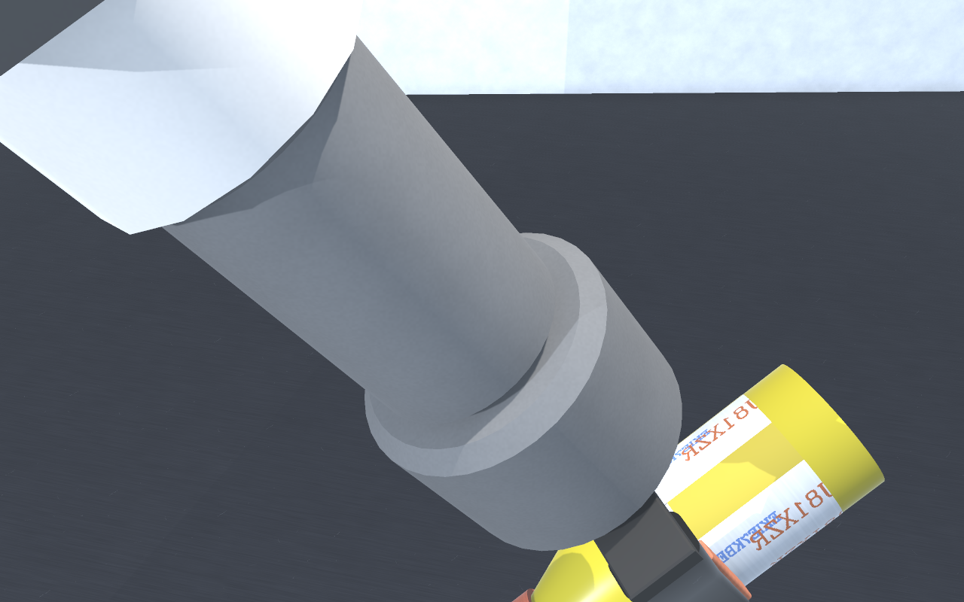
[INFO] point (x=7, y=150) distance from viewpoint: 205.4cm
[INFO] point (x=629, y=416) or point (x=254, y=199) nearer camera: point (x=254, y=199)
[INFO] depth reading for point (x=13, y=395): 145.0cm
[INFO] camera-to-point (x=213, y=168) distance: 12.5cm
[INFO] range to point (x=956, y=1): 211.6cm
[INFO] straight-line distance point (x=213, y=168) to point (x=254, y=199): 1.1cm
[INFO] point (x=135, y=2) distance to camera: 10.9cm
